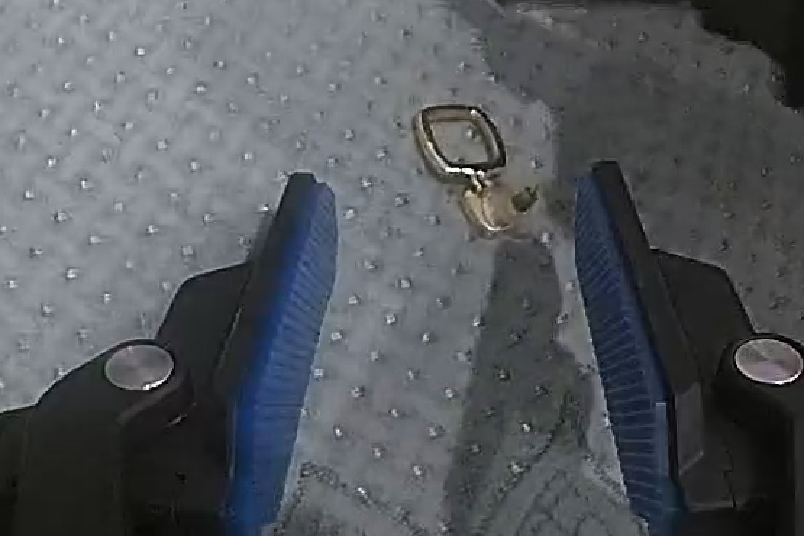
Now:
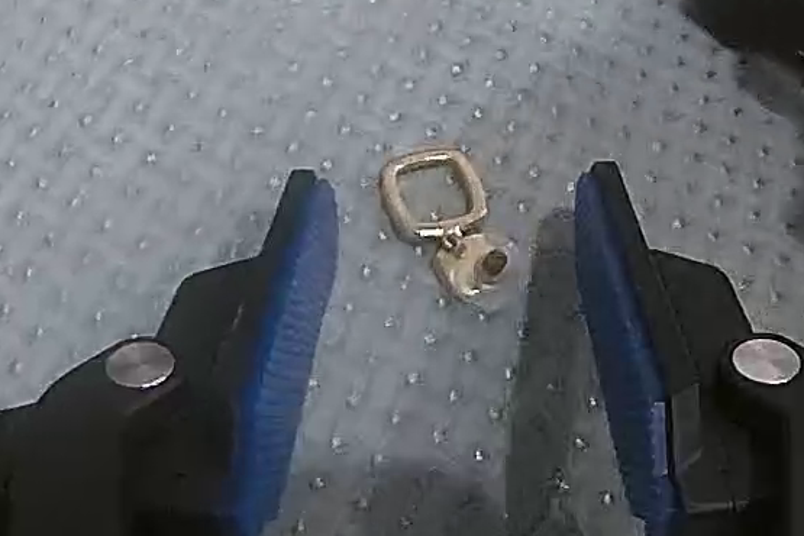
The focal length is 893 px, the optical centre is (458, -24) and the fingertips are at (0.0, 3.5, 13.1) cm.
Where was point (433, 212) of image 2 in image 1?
[457, 159]
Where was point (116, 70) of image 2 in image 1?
[166, 11]
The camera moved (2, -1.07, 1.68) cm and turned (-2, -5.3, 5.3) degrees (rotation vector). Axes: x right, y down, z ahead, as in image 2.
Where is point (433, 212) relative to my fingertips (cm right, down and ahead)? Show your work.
Match in image 1: (457, 159)
Lens distortion: small
Corrected for the turn = (457, 159) rotated by (2, 5.3, -5.3) degrees = (555, 123)
Disparity in x = 555 − 433 = 122 px
Pixels from centre = 555 − 458 = 97 px
Depth = (focal length × move right − pixels from centre × move ahead) / disparity = (893 × 2 − 97 × 1.68) / 122 = (1786 − 162.96) / 122 = 1623.04 / 122 = 13.3 cm
Right of the camera = (x − centre x) × depth / focal length = (433 − 458) × 13.3 / 893 = -0.4 cm
Down from the camera = (y − centre y) × depth / focal length = (212 − (-24)) × 13.3 / 893 = 3.5 cm
Offset = (right, down, depth) − fingertips = (-0.4, 3.5, 13.3) − (0.0, 3.5, 13.1) = (-0.4, 0.0, 0.2) cm
If I closed now, would that point be between the fingertips? yes
